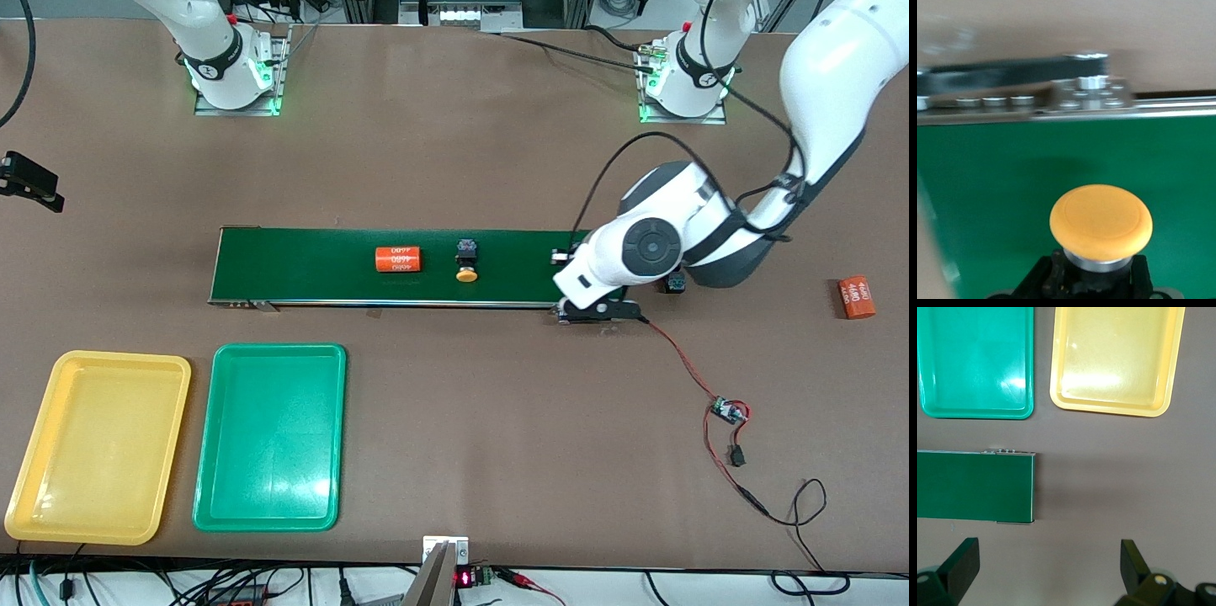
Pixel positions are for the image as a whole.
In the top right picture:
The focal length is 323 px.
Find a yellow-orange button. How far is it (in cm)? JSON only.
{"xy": [1100, 225], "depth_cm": 11.9}
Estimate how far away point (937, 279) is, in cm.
30.9
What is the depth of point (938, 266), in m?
0.303
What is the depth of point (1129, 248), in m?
0.117
